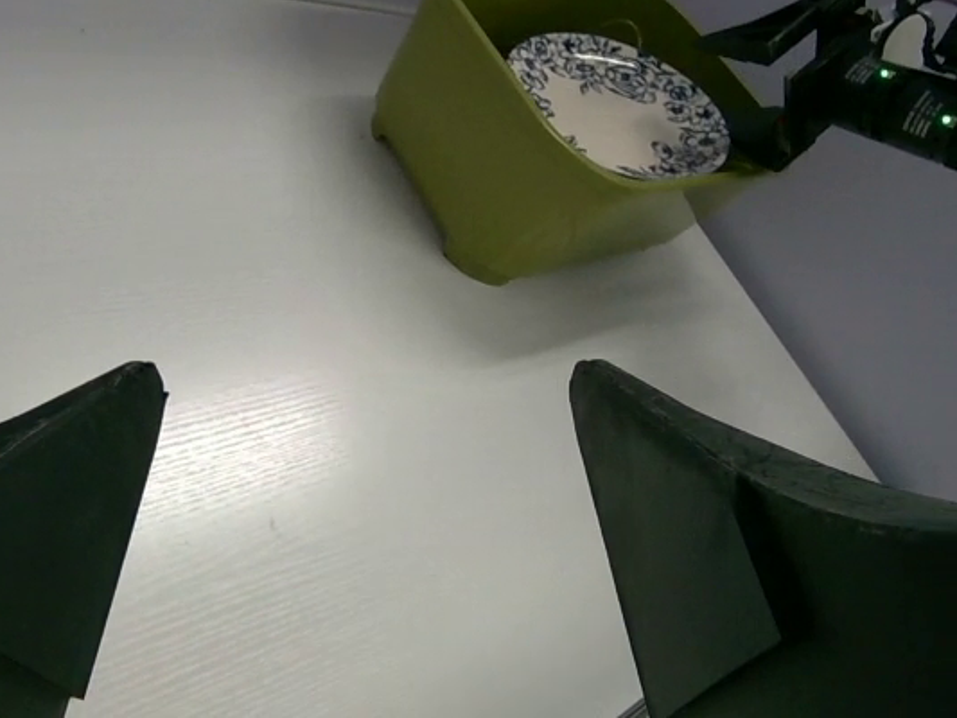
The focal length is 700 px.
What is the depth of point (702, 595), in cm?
9.0
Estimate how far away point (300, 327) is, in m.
0.500
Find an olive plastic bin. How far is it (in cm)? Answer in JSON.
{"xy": [519, 205], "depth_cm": 54.1}
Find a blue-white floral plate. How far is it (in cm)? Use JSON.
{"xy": [620, 103], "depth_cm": 66.9}
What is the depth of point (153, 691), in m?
0.339
